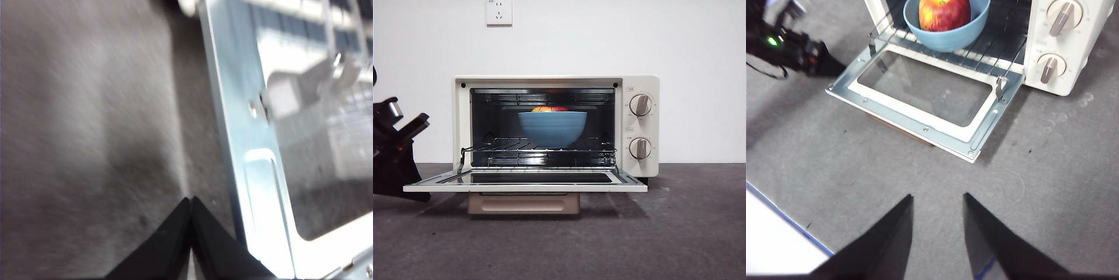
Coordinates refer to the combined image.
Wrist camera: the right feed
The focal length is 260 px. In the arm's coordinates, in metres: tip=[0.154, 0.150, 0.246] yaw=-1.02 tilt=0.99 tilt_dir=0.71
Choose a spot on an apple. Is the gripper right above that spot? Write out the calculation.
Apple: pixel (944, 14)
Spot straight below the gripper: (980, 273)
Offset right in the image ≈ -0.009 m
Offset up in the image ≈ 0.289 m
Image right, in the arm's axes = (cos(yaw), sin(yaw)) = (cos(-1.02), sin(-1.02)) = (0.523, -0.852)
Image up, in the arm's axes = (-sin(yaw), cos(yaw)) = (0.852, 0.523)
Move = offset right × image right + offset up × image up = -0.009 × (0.523, -0.852) + 0.289 × (0.852, 0.523) = (0.242, 0.159) m
Target = tip + move = (0.154, 0.150) + (0.242, 0.159) = (0.396, 0.309) m
Length of the move = √(0.242² + 0.159²) = 0.290 m
Lined up (within 0.02 m)? 0.290 ≥ 0.02, so no
